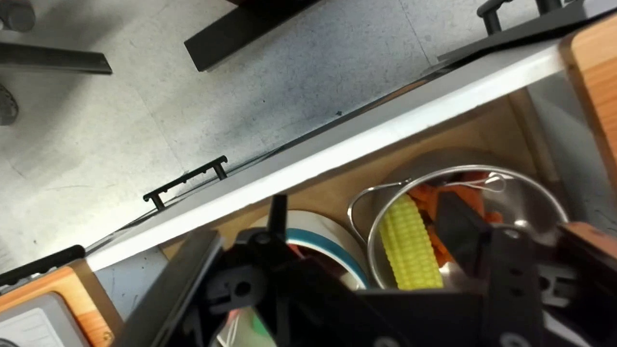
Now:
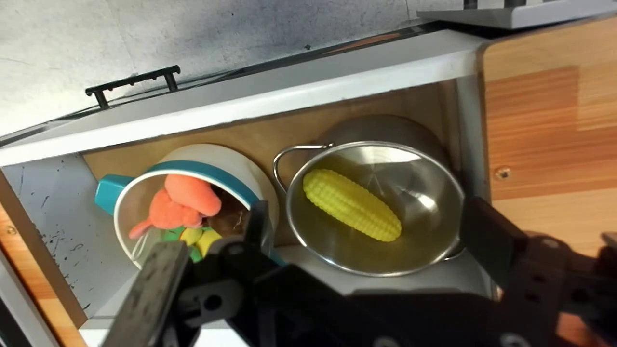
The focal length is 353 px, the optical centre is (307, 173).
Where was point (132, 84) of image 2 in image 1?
[184, 181]
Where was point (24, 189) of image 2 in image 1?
[116, 291]
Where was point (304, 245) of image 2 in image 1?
hidden
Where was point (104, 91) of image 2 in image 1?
[160, 194]
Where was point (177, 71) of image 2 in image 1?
[224, 160]
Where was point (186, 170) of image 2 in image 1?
hidden
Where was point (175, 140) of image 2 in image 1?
[250, 215]
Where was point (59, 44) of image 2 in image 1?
[114, 163]
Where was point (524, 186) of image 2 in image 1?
out of view
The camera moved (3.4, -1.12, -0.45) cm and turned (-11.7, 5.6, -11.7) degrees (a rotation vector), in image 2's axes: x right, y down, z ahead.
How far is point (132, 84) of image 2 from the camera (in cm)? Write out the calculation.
Same point in image 1: (184, 181)
Lens distortion: small
Without the rotation = (184, 181) rotated by (11.7, -5.6, 11.7) degrees = (149, 77)
Disparity in x = 149 - 132 = 17 px
Pixels from centre = 149 - 307 = -158 px
Depth = (focal length * move right - pixels from centre * move ahead) / disparity = (353 * 3.4 - (-158) * (-0.45)) / 17 = (1200.2 - 71.1) / 17 = 1129.1 / 17 = 66.4 cm
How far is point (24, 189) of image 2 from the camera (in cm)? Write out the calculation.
Same point in image 1: (116, 291)
Lens distortion: small
Without the rotation = (116, 291) rotated by (11.7, -5.6, 11.7) degrees = (63, 175)
Disparity in x = 63 - 24 = 39 px
Pixels from centre = 63 - 307 = -244 px
Depth = (focal length * move right - pixels from centre * move ahead) / disparity = (353 * 3.4 - (-244) * (-0.45)) / 39 = (1200.2 - 109.8) / 39 = 1090.4 / 39 = 28.0 cm
